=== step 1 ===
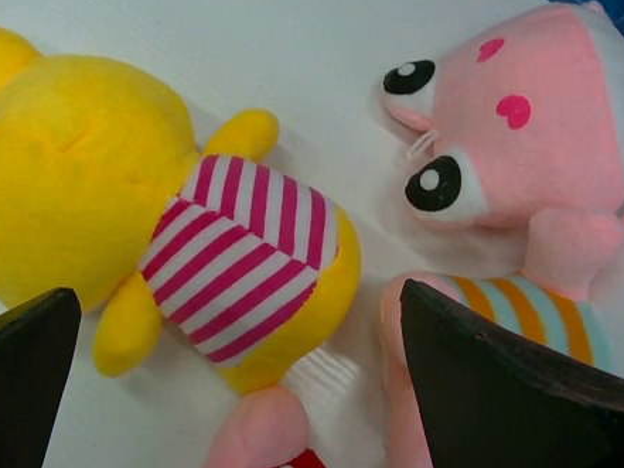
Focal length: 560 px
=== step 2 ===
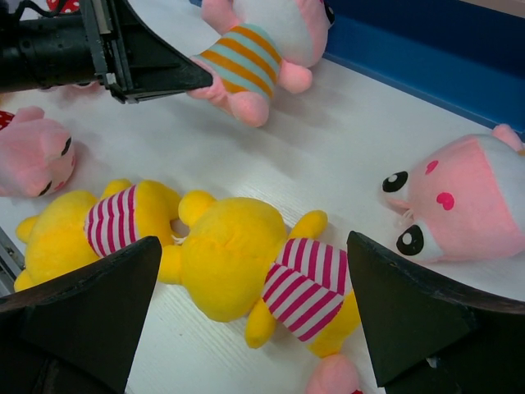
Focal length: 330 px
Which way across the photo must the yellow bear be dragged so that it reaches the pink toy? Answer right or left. Right
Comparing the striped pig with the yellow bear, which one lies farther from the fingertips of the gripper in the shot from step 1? The striped pig
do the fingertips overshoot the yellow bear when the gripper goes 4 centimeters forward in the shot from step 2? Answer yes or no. No
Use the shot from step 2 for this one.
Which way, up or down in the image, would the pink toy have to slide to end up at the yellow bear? Down
